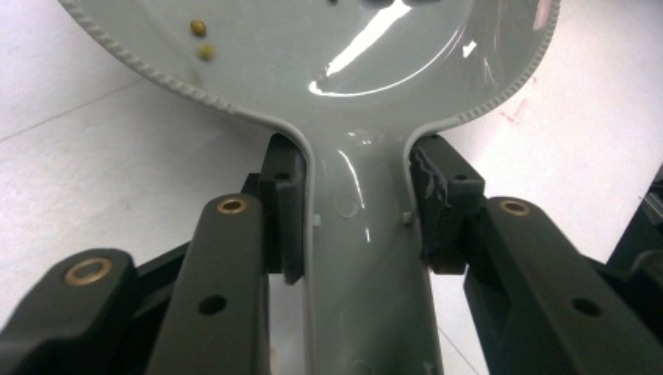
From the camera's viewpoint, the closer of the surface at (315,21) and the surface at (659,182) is the surface at (315,21).
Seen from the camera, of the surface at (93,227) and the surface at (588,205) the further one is the surface at (588,205).
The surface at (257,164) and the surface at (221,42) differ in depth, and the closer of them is the surface at (221,42).
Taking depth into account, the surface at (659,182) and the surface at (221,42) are 25.6 cm apart.
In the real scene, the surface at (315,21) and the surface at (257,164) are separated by 5.9 cm, point to point.
